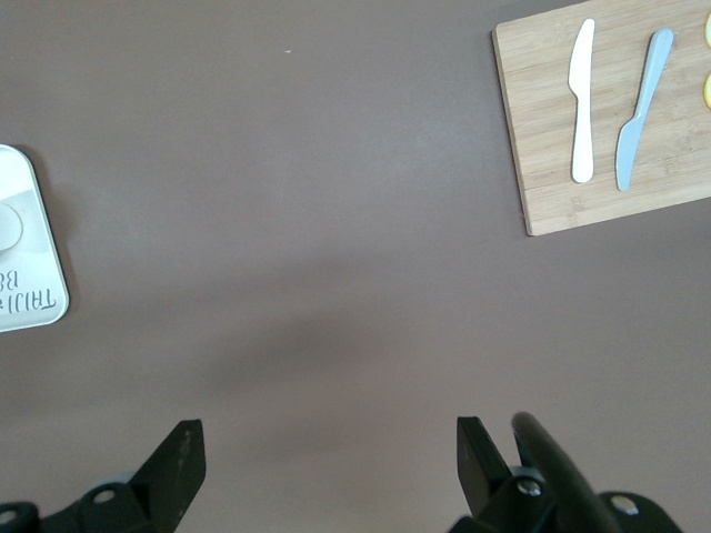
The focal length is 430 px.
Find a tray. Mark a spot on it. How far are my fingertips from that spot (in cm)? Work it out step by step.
Where the fingertips would meet: at (329, 424), depth ≈ 16.4 cm
Tray: at (28, 255), depth ≈ 52.5 cm
Ahead = object depth − fingertip depth = 52.5 − 16.4 = 36.1 cm
Right of the fingertips ≈ -39.6 cm
Down from the fingertips ≈ -7.5 cm
Straight-line distance = √(ahead² + right² + down²) = √(36.1² + (-39.6)² + (-7.5)²) = 54.1 cm
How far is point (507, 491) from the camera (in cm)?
10.3
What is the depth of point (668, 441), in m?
0.548
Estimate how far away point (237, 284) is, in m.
0.526
